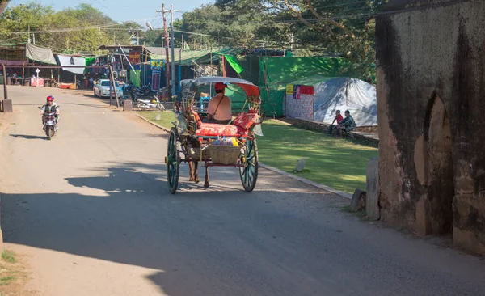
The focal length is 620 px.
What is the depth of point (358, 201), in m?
10.289
